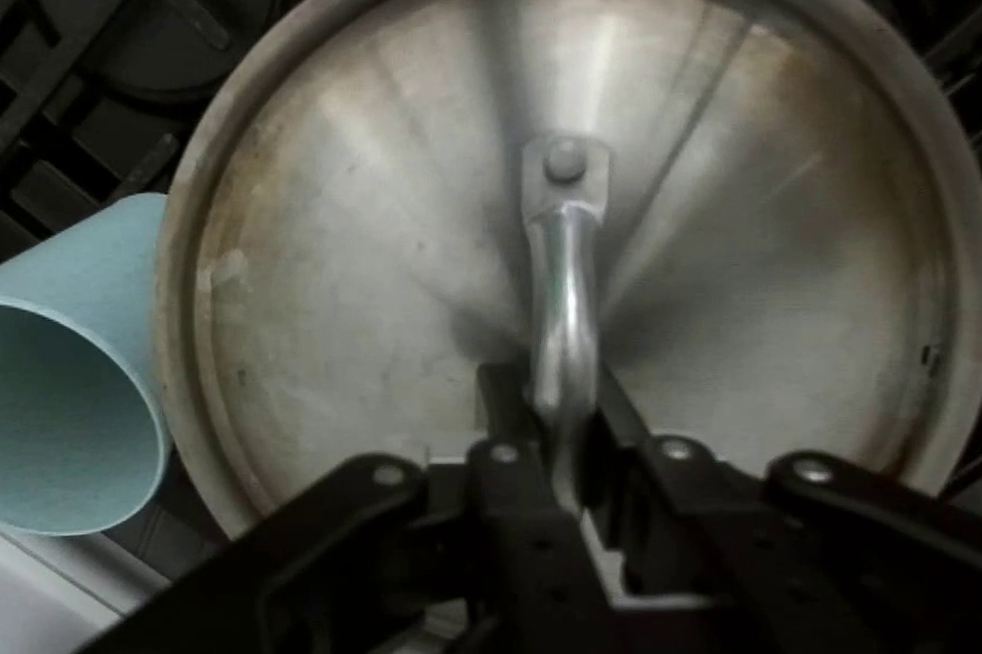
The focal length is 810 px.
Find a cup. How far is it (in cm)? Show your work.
Position in the image: (14, 419)
Edges: (17, 255), (25, 531)
Span in the image = √((25 − 17)² + (531 − 255)²) = 276 px
Real span ≈ 9.0 cm
Distance from the camera = focal length × real span / span in the image = 810 × 9.0 / 276 = 26.4 cm
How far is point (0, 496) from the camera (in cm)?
26.9
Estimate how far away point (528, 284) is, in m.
0.171
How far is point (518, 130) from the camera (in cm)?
16.8
